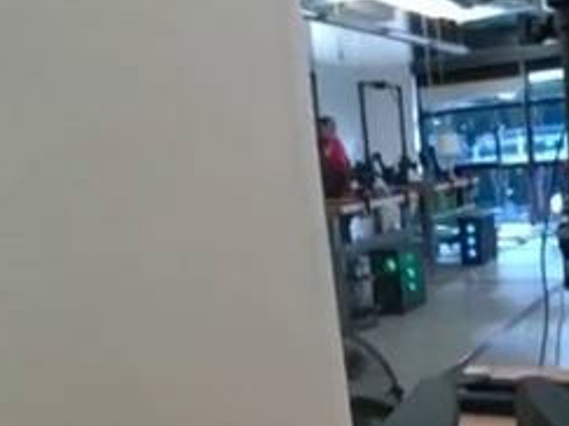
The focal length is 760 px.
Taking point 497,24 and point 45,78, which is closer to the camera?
point 45,78

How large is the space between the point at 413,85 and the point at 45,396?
202.56 inches

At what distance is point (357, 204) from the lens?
5.241 metres

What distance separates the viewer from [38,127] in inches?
9.06

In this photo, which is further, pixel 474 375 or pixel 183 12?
pixel 474 375

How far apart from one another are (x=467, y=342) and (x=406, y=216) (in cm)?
173.3

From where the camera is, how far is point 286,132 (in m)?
0.265

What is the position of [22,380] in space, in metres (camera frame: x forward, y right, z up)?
(0.238, -0.077, -0.050)

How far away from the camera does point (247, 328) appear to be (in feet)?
0.815

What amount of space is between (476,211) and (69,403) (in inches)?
196.44

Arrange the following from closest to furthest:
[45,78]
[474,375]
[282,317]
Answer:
[45,78]
[282,317]
[474,375]

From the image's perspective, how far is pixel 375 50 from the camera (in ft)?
17.239

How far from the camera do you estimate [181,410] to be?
9.42 inches

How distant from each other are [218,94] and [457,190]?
499.1 cm

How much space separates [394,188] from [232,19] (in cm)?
502.2

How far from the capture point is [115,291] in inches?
9.25

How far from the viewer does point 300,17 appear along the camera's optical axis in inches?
11.30

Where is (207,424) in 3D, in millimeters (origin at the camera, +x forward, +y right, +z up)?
(242, -24, -67)

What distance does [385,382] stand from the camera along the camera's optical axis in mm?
2704

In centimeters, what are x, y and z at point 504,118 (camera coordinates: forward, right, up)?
(491.8, 145.8, 62.8)

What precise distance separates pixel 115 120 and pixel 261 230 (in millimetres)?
56

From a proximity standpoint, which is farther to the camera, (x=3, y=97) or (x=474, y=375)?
(x=474, y=375)

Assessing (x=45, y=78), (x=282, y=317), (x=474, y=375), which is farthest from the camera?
(x=474, y=375)
